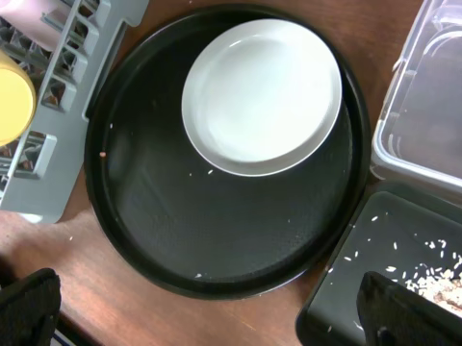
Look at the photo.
Does the round tray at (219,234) sit on the left-hand side of the gripper in this picture?
1. No 2. Yes
1. No
Camera distance of the round tray?
1. 38 centimetres 2. 72 centimetres 3. 20 centimetres
1. 38 centimetres
